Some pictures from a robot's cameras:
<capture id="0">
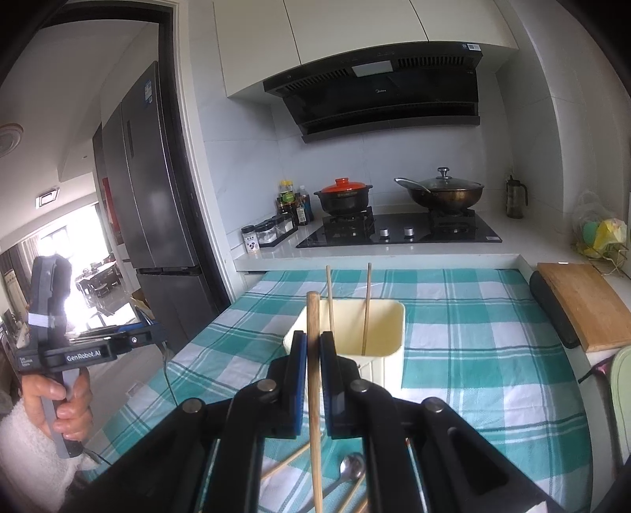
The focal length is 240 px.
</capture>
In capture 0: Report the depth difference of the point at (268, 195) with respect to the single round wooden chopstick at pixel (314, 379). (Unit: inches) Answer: 42.0 inches
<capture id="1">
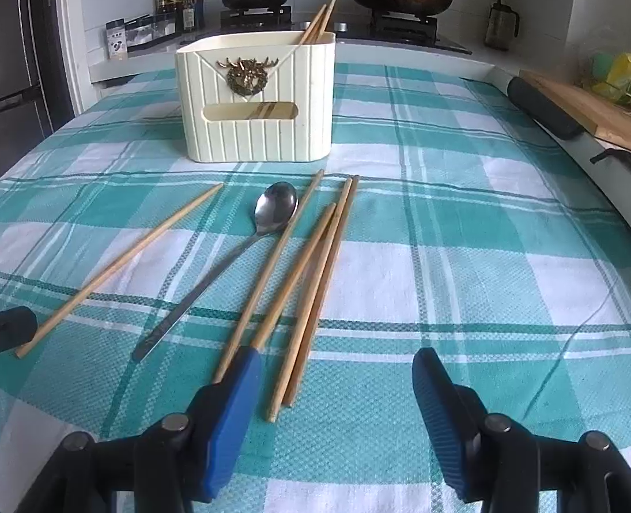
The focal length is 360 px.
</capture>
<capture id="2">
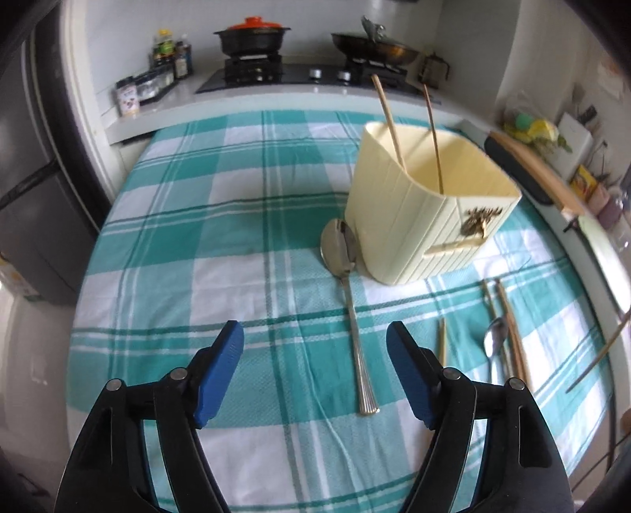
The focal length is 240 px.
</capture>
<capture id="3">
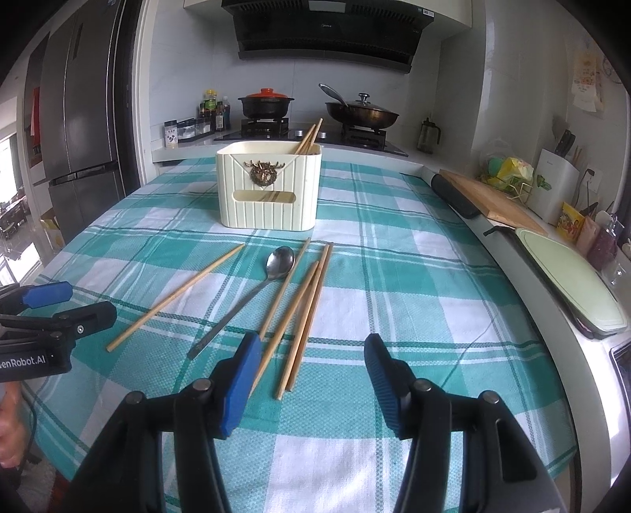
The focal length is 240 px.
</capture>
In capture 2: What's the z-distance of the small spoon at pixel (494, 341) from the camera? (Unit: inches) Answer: 8.0 inches
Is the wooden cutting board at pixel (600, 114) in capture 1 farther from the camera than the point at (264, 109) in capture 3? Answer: No
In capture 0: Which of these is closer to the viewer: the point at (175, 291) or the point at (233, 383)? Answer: The point at (233, 383)
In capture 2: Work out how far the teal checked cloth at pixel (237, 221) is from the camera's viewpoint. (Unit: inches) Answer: 11.3 inches
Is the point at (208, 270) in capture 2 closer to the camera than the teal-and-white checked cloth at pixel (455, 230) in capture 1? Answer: Yes
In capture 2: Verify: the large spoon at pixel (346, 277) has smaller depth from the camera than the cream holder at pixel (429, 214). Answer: No
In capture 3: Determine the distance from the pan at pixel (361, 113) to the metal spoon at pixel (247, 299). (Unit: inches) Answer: 33.9 inches
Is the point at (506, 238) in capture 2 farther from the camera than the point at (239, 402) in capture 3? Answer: Yes
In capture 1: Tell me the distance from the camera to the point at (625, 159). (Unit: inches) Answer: 11.0 inches
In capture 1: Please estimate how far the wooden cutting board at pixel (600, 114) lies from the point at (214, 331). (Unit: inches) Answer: 22.7 inches
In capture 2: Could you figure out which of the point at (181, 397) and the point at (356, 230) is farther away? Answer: The point at (356, 230)
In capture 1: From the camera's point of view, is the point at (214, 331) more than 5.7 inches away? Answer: Yes
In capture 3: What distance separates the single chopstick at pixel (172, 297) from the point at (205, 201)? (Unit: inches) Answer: 11.4 inches
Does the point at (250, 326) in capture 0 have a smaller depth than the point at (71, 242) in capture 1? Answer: No
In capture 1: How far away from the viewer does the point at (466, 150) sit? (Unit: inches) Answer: 15.6 inches
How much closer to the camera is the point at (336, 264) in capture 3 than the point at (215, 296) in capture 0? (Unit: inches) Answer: 27.0 inches
